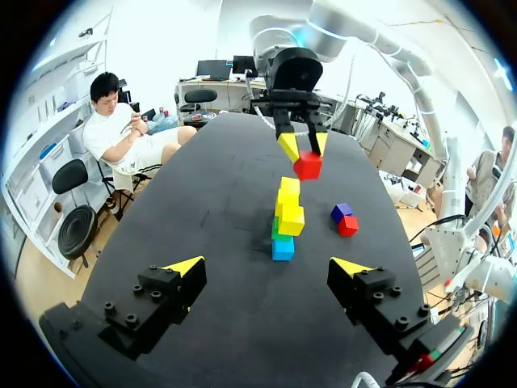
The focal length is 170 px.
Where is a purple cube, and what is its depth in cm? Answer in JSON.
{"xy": [342, 209], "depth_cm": 32.9}
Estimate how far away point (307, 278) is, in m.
0.25
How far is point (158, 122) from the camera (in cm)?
155.4
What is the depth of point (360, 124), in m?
2.26
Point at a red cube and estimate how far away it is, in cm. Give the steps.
Location: (308, 166)
Edges: (293, 165), (321, 165)
Size in pixels = 321 − 293 = 28 px
Physical size ≈ 3.9 cm
Distance from the camera = focal length × physical size / size in pixels = 170 × 3.9 / 28 = 23.7 cm
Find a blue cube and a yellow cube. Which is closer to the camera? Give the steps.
Blue cube: pixel (283, 248), depth ≈ 25.1 cm
Yellow cube: pixel (292, 222), depth ≈ 21.7 cm
Depths: 21.7 < 25.1
Answer: yellow cube
